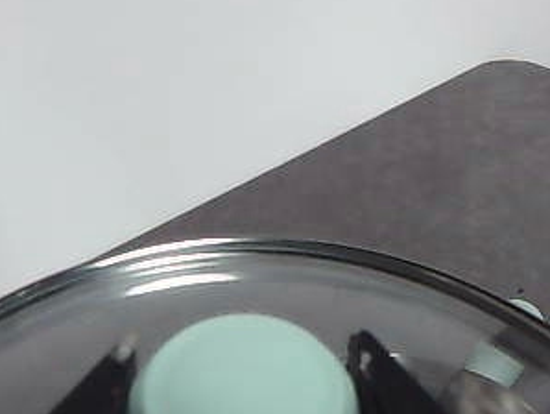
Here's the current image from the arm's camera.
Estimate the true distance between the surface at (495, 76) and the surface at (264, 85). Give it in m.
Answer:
0.356 m.
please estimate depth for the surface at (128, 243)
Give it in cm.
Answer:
80.6 cm.
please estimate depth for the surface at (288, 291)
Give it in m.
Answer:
0.173 m.
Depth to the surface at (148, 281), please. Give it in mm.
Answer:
173 mm.
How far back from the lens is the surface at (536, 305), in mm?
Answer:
711 mm.
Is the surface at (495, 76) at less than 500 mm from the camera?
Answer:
No.
